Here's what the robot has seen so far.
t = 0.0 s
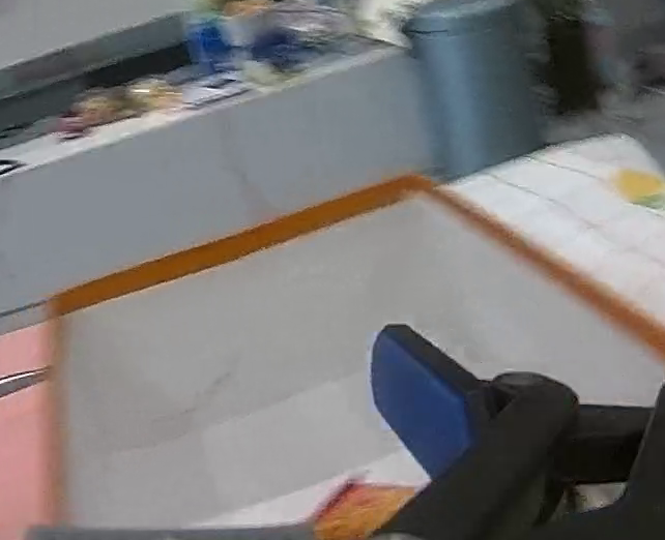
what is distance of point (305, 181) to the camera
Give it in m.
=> 1.68 metres
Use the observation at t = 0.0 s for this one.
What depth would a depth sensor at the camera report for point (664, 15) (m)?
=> 2.15 metres
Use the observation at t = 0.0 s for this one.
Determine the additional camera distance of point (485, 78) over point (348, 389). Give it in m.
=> 1.06 metres
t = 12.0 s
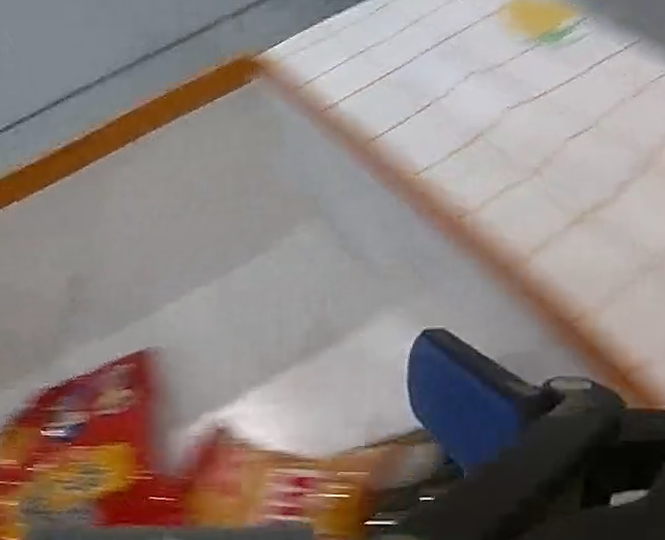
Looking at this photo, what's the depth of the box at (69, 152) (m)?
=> 0.33 metres
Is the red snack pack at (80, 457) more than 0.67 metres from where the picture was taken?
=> no
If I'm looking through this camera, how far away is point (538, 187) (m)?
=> 0.40 metres
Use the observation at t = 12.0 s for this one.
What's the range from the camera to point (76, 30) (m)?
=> 1.43 metres
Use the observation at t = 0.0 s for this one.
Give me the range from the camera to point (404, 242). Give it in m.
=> 0.44 metres
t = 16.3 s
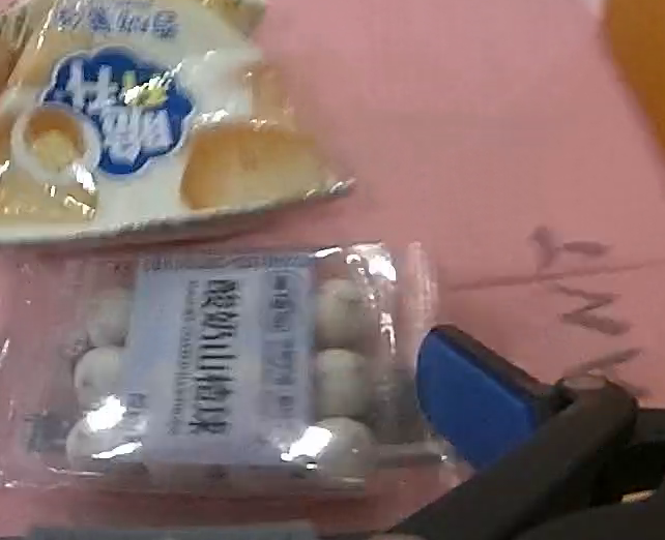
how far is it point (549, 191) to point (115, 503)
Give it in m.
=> 0.13 metres
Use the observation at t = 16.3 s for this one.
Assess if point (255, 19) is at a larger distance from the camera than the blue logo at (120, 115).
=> yes
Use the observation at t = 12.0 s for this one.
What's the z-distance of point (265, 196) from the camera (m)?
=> 0.39 metres
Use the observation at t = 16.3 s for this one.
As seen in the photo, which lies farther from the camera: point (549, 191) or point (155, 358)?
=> point (549, 191)
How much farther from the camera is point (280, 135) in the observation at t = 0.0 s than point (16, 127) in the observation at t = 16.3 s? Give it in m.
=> 1.45 metres
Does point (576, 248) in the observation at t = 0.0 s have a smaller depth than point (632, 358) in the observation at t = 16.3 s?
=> no
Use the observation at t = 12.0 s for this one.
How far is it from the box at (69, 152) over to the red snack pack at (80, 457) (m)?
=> 0.14 metres
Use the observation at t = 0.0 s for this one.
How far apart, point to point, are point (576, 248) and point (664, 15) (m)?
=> 1.97 metres
